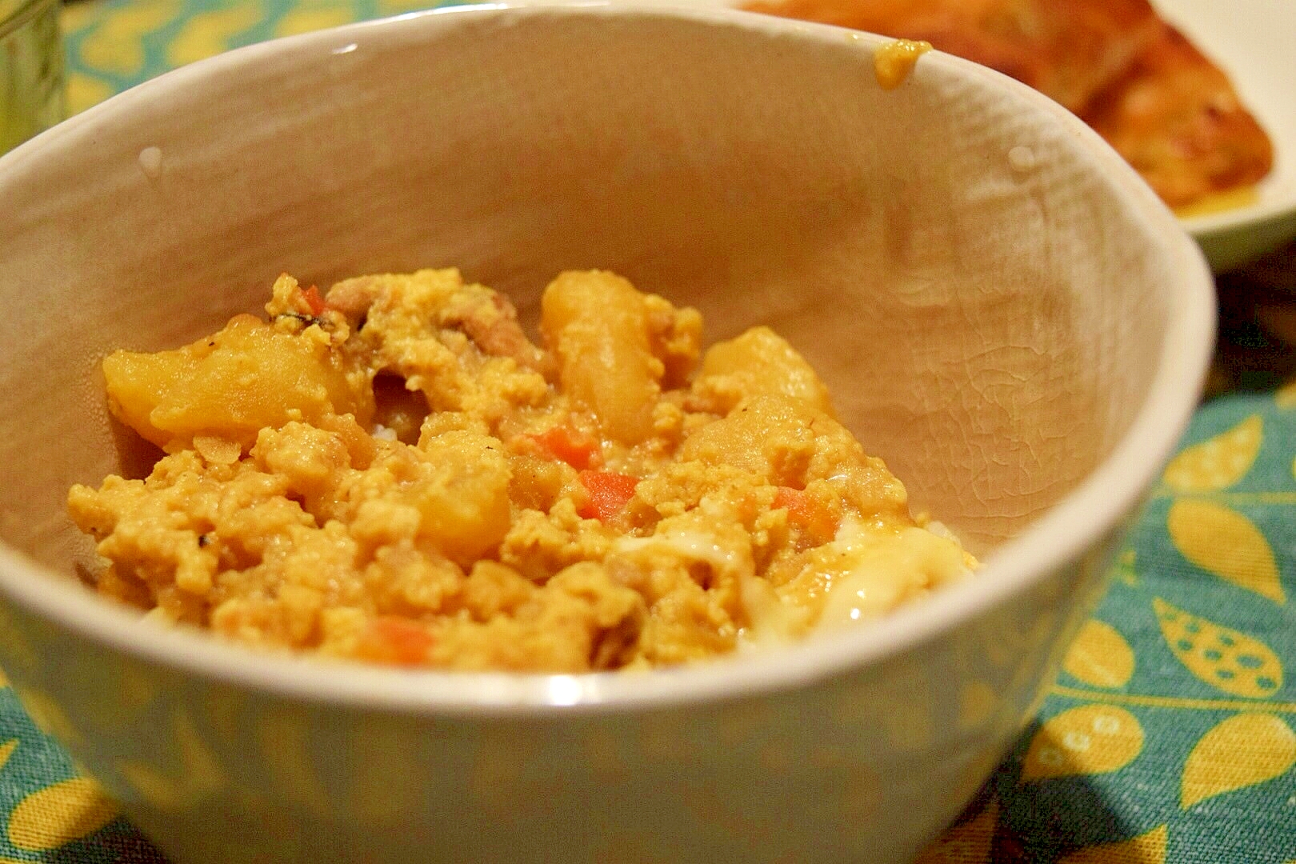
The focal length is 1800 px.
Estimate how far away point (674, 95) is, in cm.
26.6
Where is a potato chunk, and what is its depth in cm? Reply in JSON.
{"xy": [234, 385], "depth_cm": 23.1}
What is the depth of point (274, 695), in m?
0.163
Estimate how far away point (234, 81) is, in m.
0.245
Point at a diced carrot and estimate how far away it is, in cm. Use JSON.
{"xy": [395, 642], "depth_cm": 19.0}
